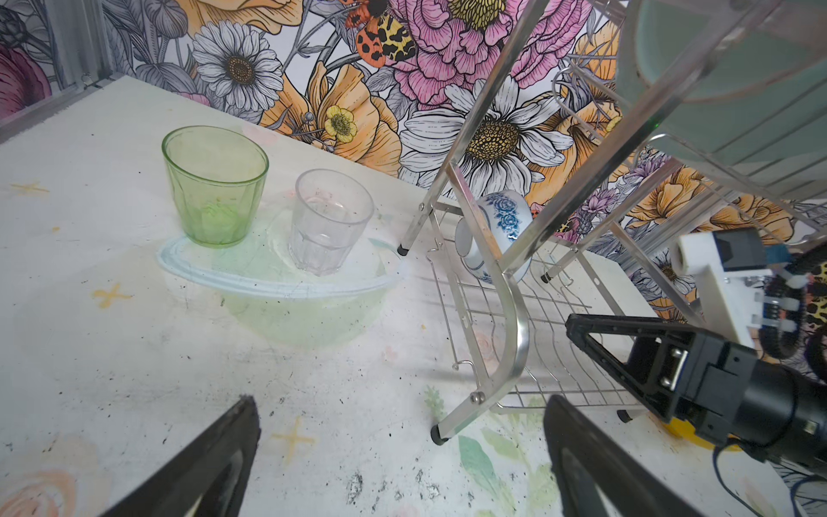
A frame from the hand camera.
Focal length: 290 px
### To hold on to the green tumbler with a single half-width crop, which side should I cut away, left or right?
right

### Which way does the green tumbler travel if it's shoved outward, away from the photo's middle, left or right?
left

